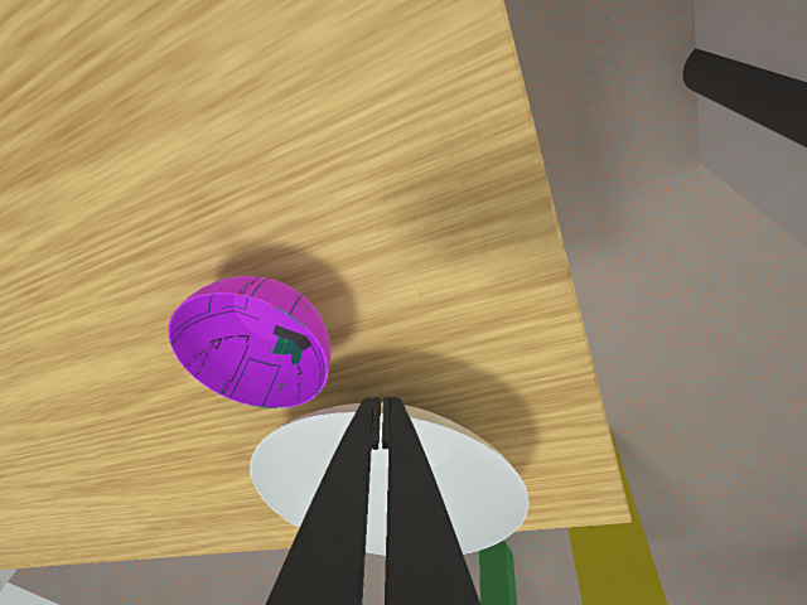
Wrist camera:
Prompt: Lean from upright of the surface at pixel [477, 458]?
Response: approximately 52 deg

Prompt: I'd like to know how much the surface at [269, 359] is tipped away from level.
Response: approximately 52 deg

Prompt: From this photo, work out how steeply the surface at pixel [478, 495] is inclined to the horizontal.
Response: approximately 41 deg

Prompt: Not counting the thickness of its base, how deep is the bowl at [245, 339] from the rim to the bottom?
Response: approximately 41 mm

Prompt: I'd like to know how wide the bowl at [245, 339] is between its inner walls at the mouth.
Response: approximately 93 mm

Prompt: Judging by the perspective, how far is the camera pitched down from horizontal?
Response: approximately 52 deg

